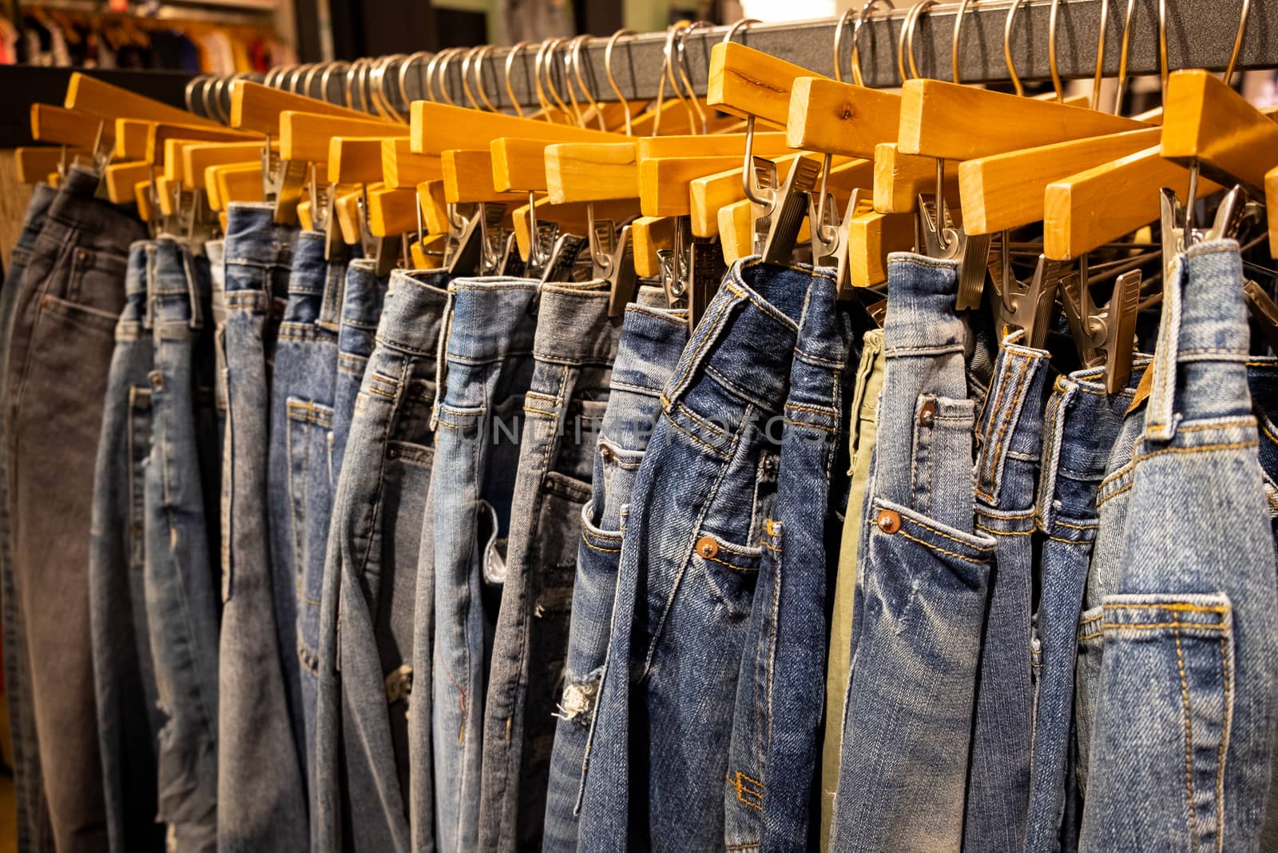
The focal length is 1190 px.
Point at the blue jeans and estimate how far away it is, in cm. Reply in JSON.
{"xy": [303, 454], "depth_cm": 74.8}
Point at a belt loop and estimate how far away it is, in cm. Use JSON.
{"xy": [1167, 357], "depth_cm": 40.3}
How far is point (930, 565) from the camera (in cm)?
45.7
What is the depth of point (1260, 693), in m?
0.39
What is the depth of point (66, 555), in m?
0.90
